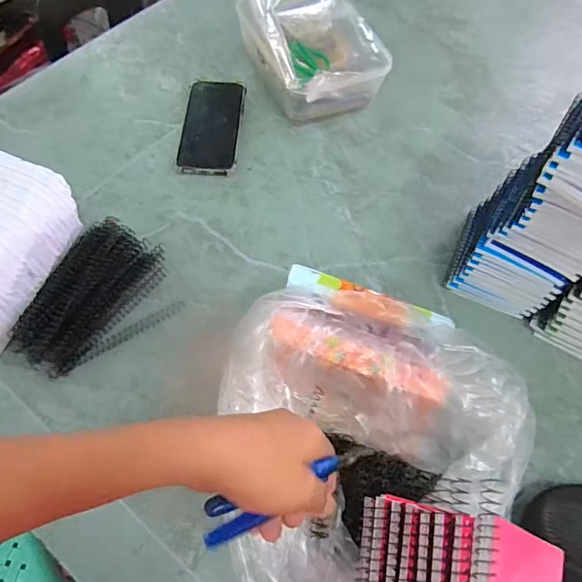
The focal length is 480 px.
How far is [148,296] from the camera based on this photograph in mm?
538

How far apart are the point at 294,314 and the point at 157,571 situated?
0.251 m

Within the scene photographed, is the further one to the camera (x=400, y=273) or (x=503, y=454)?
(x=400, y=273)

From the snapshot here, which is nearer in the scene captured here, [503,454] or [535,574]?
[535,574]

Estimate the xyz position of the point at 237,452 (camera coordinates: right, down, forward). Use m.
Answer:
(-0.030, 0.089, 0.263)

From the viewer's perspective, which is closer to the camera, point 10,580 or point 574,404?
point 574,404

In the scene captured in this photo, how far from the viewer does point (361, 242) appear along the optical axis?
587 mm

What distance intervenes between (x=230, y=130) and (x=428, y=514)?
21.31 inches

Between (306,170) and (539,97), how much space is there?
40.1 centimetres

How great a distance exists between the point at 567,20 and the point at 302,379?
2.951 feet

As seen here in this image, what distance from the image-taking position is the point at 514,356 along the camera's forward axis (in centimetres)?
52.0

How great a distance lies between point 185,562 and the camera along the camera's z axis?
1.358 feet

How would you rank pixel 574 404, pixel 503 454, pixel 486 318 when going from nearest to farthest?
pixel 503 454, pixel 574 404, pixel 486 318

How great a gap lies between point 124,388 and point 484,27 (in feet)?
2.725

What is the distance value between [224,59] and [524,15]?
559 millimetres

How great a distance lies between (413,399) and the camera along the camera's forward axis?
0.372m

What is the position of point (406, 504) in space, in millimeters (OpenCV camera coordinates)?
(76, 141, 319)

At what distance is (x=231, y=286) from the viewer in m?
0.554

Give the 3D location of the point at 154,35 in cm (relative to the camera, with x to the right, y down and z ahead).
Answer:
(-21.9, -40.9, 77.1)

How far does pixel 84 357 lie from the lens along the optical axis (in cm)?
49.5

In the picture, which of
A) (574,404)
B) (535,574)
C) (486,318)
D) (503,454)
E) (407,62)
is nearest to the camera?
(535,574)

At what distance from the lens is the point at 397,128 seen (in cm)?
68.1

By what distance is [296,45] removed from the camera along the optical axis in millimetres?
699
